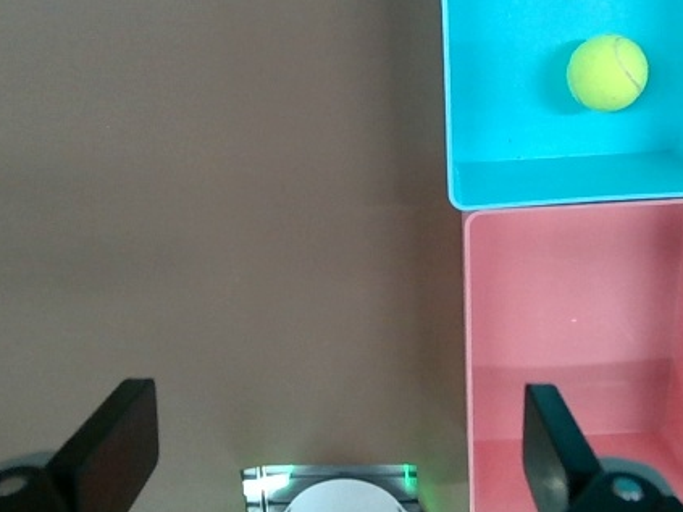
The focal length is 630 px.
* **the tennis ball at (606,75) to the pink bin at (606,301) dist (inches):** 10
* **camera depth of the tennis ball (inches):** 20
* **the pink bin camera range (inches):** 25
